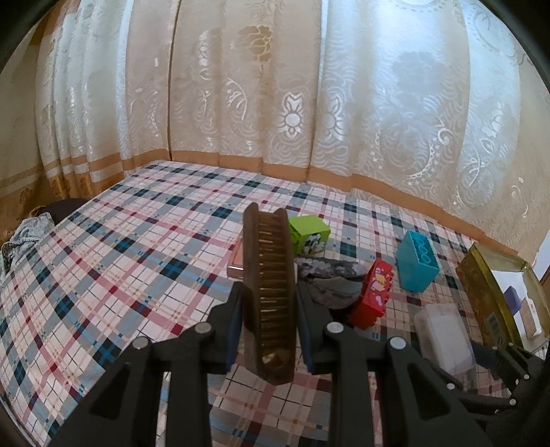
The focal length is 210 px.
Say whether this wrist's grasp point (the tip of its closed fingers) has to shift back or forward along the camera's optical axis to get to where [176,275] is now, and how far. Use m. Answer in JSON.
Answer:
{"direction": "forward", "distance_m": 0.054}

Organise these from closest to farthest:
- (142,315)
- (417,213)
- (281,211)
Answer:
(281,211) → (142,315) → (417,213)

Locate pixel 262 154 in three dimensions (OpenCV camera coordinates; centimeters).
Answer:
(-1.2, -15.1, 37.2)

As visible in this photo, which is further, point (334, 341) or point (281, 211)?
point (281, 211)

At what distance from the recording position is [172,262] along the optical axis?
0.20m

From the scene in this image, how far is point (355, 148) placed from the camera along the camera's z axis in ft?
1.04

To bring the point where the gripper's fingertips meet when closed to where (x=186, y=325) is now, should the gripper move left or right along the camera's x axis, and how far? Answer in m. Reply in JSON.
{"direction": "left", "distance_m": 0.065}

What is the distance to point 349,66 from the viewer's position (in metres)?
0.22

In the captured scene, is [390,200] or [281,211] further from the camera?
[390,200]

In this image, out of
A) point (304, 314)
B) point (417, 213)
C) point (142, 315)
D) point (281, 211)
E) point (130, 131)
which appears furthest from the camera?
point (130, 131)

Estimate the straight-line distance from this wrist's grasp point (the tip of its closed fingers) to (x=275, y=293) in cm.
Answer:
2.8

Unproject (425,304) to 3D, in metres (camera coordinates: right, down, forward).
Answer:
(0.173, 0.077, 0.176)

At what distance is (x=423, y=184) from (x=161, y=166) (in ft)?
1.75

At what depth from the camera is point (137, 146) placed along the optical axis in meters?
0.40

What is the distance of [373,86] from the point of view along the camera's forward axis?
25.4cm

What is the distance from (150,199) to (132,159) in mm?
243

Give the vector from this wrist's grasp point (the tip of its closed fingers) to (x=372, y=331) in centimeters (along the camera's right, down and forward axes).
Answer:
(9.0, 4.9, 2.3)

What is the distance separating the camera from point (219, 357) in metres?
0.07

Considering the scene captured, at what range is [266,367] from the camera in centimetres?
9.1

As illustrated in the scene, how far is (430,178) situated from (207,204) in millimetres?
379

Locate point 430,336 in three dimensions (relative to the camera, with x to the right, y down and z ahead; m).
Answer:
(0.141, 0.089, 0.127)

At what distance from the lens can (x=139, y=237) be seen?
22.0 centimetres

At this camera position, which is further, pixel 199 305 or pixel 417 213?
pixel 417 213

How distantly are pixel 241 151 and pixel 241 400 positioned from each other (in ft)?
1.26

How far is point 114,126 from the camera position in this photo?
0.37m

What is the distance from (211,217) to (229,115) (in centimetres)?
21.3

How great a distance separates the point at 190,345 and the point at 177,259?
0.496 feet
